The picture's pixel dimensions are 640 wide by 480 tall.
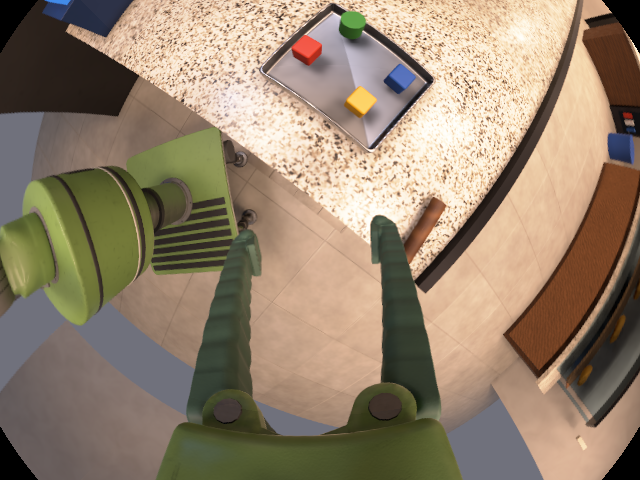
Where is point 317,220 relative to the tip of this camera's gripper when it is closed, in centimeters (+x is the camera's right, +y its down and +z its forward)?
(-0.9, -11.9, 111.3)

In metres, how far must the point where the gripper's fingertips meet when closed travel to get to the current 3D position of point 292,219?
1.127

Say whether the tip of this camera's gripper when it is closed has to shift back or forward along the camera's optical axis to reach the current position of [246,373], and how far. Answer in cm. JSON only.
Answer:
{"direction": "back", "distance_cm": 15.1}

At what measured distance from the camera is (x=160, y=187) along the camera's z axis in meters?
0.633

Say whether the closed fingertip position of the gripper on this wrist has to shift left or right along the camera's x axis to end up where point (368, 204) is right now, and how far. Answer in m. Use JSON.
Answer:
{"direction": "right", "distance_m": 0.093}

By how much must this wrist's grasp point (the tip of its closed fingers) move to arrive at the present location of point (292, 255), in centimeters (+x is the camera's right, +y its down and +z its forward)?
(-17.0, 9.9, 118.8)

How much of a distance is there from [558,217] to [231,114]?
283.4 centimetres

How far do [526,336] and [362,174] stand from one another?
2691 millimetres

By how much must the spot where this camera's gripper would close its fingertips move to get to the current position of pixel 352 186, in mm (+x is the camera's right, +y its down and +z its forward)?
(63, -94, 147)

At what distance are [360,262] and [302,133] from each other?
46.66 inches

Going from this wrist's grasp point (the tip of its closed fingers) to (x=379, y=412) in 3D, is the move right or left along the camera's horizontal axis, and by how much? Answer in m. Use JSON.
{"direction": "right", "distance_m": 0.022}

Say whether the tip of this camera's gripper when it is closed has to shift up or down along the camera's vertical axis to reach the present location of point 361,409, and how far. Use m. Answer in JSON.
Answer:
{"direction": "down", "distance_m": 0.045}

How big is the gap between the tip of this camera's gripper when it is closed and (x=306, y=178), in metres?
0.177

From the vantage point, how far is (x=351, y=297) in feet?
5.050

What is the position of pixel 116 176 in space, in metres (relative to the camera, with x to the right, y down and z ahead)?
(-0.484, -0.151, 0.358)

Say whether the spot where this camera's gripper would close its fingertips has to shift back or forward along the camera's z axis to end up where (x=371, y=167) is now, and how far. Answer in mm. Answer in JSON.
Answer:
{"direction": "forward", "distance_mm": 136}

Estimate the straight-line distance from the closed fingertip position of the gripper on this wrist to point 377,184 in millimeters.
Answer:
207

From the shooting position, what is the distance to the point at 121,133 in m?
1.072

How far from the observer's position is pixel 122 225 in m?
0.347

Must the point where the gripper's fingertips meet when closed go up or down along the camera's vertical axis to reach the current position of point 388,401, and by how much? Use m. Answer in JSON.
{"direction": "down", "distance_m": 0.044}
